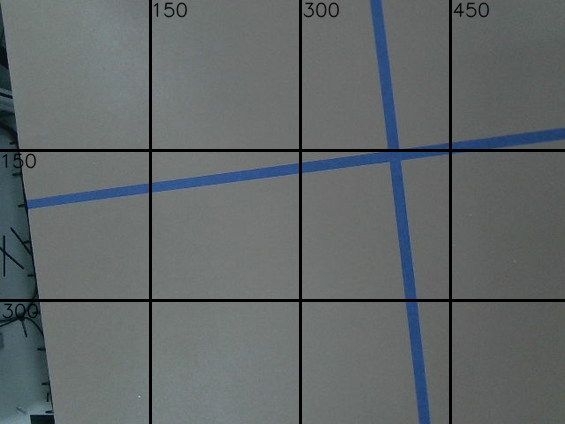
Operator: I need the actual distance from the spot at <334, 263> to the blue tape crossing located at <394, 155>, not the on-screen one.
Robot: Approximately 11.5 centimetres.
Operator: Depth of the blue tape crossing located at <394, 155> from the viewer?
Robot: The blue tape crossing located at <394, 155> sits about 37.7 centimetres away.
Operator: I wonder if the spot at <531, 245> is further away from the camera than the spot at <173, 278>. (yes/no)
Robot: No.
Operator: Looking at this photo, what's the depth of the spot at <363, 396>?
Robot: I'd estimate 39.0 centimetres.
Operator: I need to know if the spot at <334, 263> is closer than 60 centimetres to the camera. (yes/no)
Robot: Yes.
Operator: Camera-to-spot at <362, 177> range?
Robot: Somewhere near 38.2 centimetres.
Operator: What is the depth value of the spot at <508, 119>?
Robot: 35.8 centimetres from the camera.
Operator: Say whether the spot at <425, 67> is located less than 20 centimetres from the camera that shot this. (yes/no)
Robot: No.
